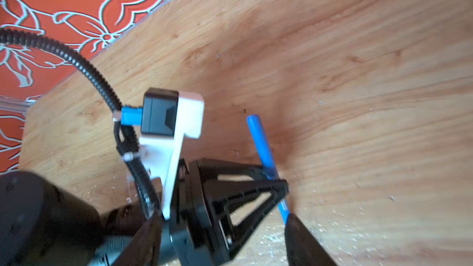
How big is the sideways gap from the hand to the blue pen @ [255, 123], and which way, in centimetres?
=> Right by 3.7cm
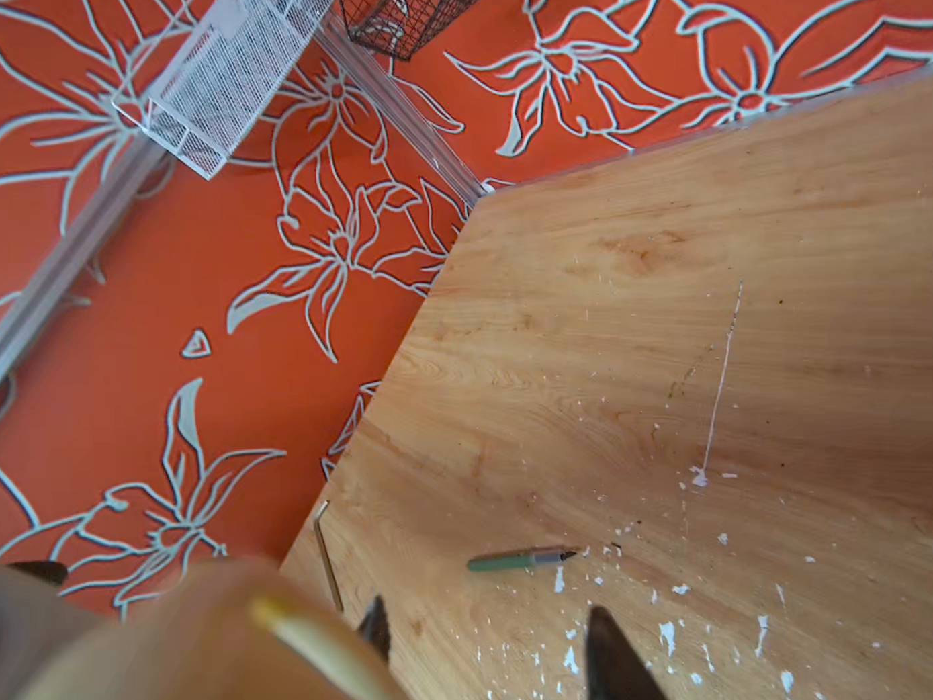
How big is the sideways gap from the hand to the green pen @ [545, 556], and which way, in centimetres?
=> Right by 5.4cm
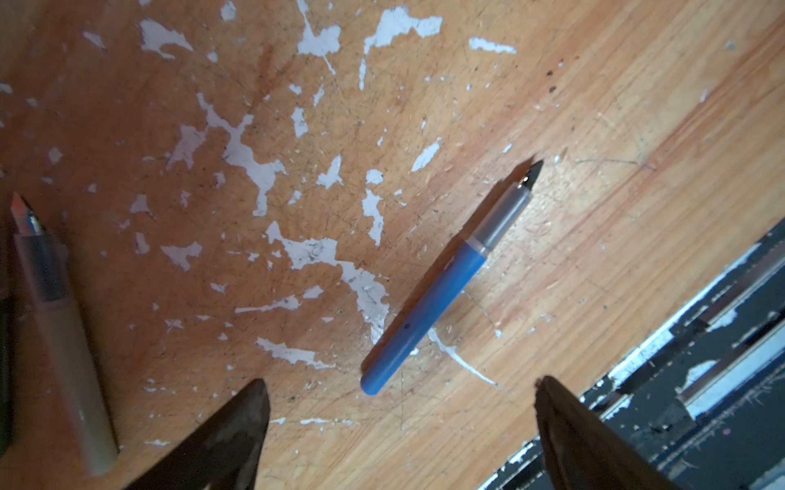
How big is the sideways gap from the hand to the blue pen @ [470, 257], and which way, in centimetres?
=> Right by 3.1cm
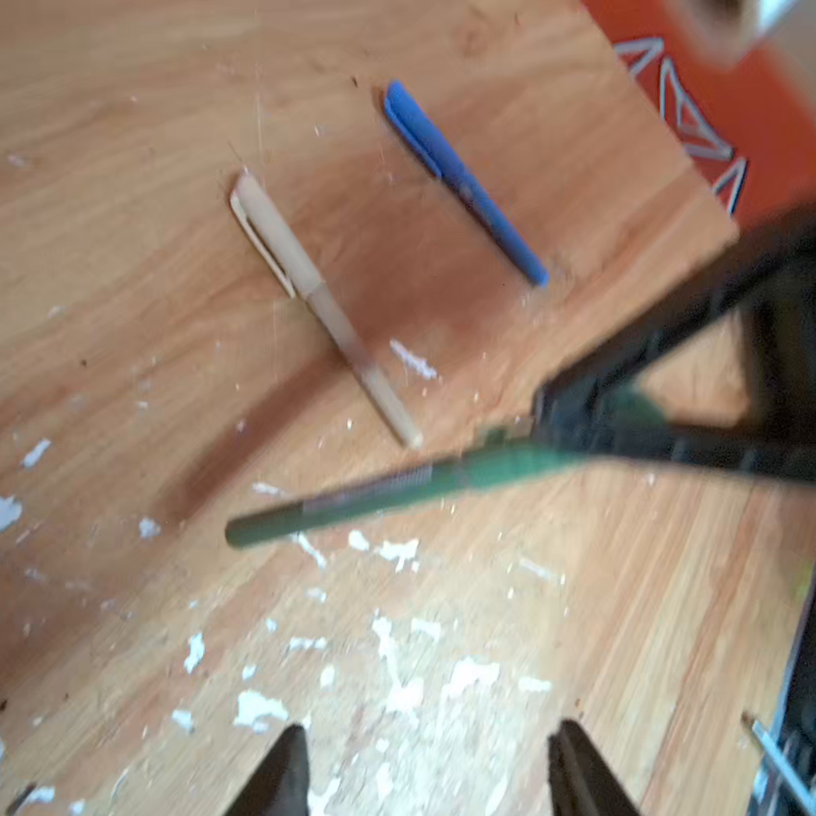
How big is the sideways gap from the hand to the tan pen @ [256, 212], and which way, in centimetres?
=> Left by 7.4cm
